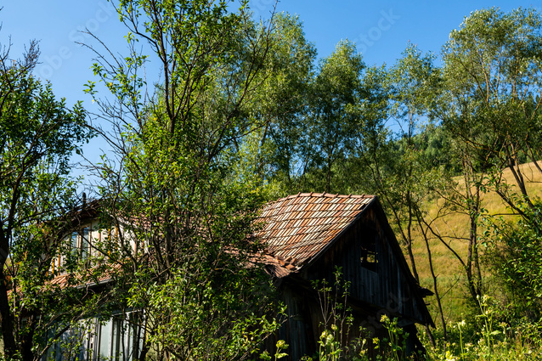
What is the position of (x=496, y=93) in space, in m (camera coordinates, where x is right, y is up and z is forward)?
(9.04, 3.50, 19.14)

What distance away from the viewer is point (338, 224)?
509 inches

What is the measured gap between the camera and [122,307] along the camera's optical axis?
774 centimetres

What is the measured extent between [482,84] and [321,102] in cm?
802

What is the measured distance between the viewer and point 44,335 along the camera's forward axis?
8750mm

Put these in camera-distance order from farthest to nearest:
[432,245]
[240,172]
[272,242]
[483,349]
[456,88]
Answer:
[432,245] → [456,88] → [272,242] → [240,172] → [483,349]

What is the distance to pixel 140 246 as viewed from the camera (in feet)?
26.7

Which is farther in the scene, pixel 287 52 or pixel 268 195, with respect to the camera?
pixel 287 52

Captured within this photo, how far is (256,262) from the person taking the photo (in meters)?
8.38

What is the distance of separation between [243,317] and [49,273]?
4046mm

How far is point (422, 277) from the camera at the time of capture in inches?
1167

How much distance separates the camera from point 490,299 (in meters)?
5.15

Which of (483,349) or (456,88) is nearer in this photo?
(483,349)

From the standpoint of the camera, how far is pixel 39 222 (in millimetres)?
9174

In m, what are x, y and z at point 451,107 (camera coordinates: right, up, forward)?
(7.43, 3.00, 19.71)

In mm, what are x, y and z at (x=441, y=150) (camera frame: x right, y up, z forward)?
(7443, 1296, 20884)

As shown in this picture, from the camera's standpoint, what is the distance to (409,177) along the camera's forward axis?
889 inches

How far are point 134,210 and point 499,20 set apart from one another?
16.8 m

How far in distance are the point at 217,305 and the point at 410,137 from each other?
18032mm

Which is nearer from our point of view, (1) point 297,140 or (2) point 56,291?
(2) point 56,291

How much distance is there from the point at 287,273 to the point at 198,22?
5.50 metres

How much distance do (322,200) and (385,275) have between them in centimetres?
313

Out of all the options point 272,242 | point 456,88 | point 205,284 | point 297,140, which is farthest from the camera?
point 297,140
